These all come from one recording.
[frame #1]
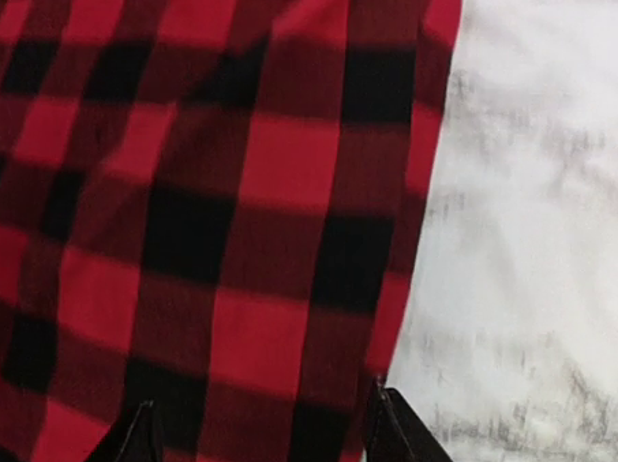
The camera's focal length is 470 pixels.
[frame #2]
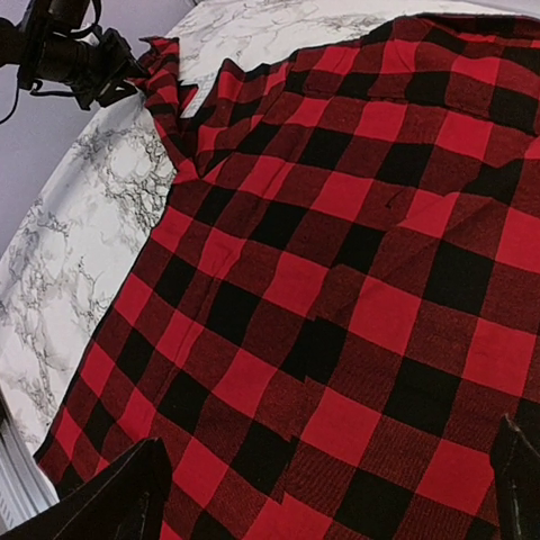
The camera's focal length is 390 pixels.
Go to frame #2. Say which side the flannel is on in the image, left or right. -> Right.
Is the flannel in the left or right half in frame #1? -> Left.
